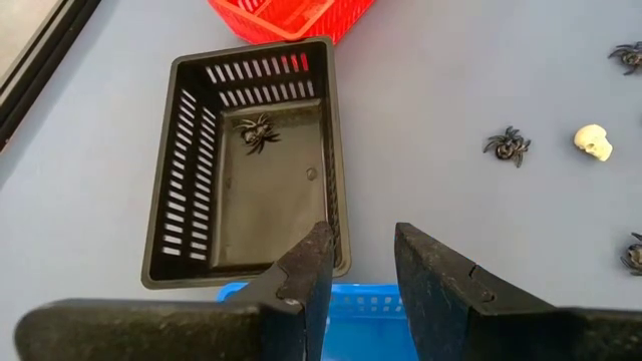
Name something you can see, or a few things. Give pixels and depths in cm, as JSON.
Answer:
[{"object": "black basket", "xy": [181, 217], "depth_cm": 20.4}]

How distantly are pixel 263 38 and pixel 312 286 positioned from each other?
226 millimetres

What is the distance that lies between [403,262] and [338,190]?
8.8 cm

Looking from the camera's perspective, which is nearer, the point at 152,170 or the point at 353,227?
the point at 353,227

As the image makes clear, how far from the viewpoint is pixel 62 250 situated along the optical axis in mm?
246

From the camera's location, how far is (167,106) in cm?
21.4

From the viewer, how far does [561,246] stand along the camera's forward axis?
0.20 metres

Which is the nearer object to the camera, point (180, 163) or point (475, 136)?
point (180, 163)

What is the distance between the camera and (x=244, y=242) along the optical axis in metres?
0.23

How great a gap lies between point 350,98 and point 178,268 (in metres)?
0.17

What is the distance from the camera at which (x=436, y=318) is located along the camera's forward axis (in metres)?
0.07

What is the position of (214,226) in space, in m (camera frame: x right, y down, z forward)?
(-0.078, 0.030, 0.231)

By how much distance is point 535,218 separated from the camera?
0.688 ft

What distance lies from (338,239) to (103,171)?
21.4cm

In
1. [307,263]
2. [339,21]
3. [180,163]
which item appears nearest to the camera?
[307,263]

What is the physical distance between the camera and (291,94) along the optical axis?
0.25m

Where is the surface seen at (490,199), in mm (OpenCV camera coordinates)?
(112, 10, 218)

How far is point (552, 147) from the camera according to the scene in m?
0.22
